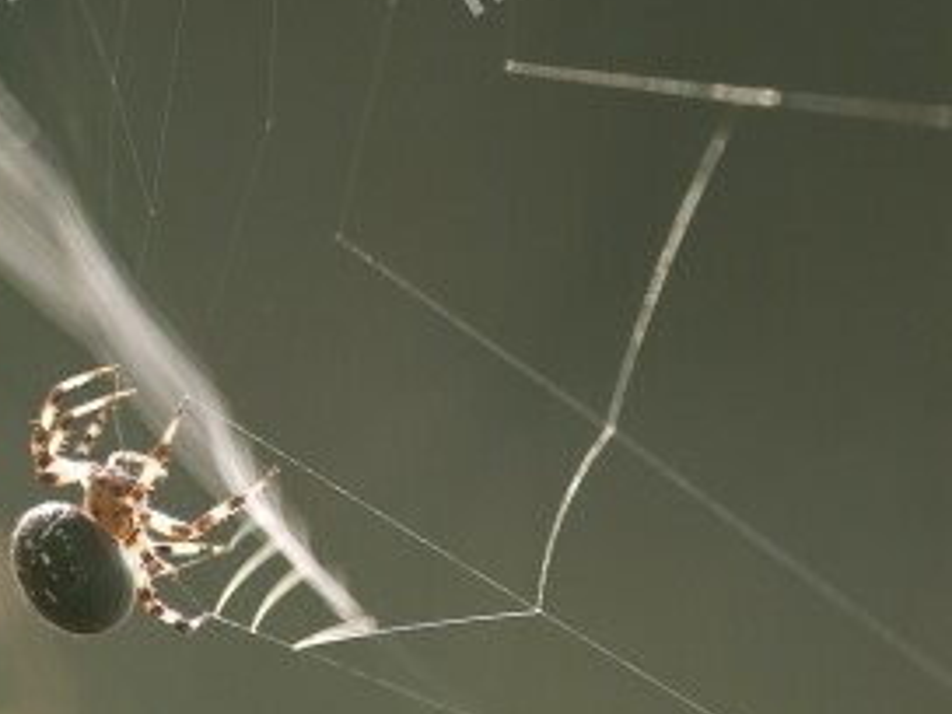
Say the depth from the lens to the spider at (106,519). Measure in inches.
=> About 12.2 in.
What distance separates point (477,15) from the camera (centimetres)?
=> About 42.5 cm.
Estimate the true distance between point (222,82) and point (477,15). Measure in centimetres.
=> About 2.5 cm.
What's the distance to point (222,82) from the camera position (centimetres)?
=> About 42.6 cm.
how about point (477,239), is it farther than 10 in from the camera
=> Yes.
